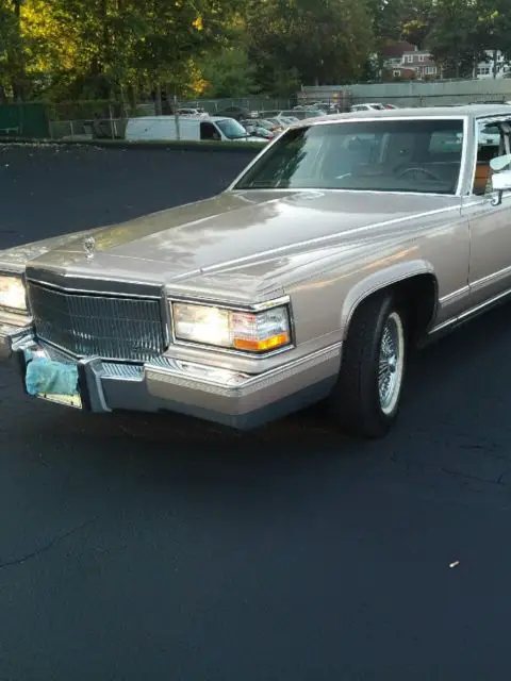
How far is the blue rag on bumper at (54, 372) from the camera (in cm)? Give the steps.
Opposite edges: (24, 374), (78, 374)
Real size ~ 24.3 cm
Size in pixels = 78 - 24 = 54 px
Focal length ~ 780 px
Distance from the camera = focal length * real size / size in pixels = 780 * 24.3 / 54 = 351.0 cm
